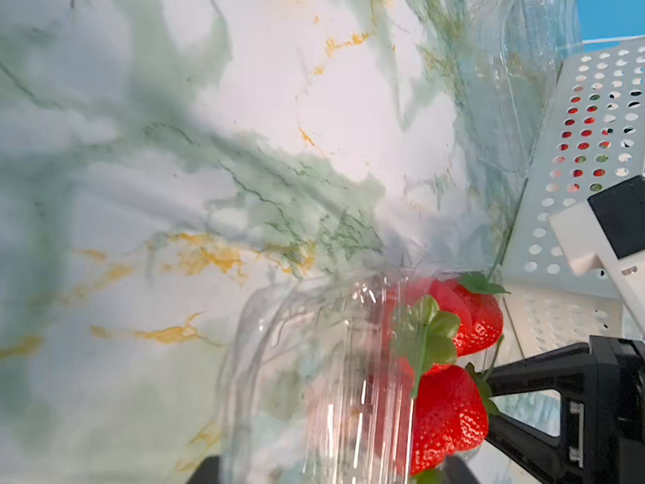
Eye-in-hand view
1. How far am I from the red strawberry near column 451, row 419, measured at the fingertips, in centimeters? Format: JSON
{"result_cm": 12.8}
